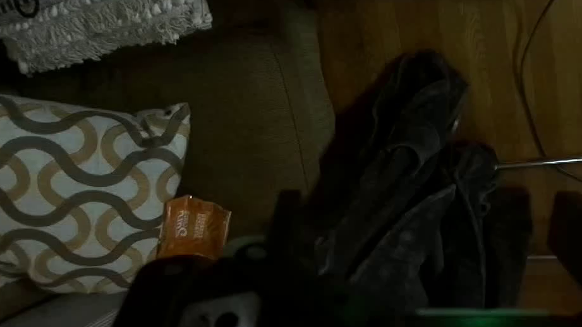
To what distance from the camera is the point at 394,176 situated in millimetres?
903

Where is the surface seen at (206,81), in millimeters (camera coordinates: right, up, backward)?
(-162, 160, -917)

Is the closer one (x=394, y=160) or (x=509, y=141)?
(x=394, y=160)

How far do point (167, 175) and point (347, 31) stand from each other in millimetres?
626

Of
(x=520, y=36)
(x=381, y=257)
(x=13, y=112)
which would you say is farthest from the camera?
(x=520, y=36)

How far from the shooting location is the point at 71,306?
1.075 m

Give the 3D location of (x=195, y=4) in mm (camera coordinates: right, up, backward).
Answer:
(-148, 251, -745)

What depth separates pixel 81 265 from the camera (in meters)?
0.920

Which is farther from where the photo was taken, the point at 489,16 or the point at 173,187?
the point at 489,16

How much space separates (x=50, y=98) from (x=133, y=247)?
383 millimetres

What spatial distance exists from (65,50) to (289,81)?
1.313ft

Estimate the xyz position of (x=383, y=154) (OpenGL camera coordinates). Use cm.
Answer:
(19.2, 1.8, -94.7)

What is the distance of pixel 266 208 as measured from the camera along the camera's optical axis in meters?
0.959

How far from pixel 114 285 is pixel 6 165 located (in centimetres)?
30.6

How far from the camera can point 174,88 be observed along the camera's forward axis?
94.5 centimetres

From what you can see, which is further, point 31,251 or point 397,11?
point 397,11

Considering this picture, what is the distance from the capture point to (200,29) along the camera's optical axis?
77.6 cm

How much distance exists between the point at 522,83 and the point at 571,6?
20.5 cm

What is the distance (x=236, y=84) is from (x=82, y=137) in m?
0.286

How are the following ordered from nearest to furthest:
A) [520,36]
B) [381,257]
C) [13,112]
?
[381,257], [13,112], [520,36]

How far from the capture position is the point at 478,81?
1155mm

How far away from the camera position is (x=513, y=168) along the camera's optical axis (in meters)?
1.131

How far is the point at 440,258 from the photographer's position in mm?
1000
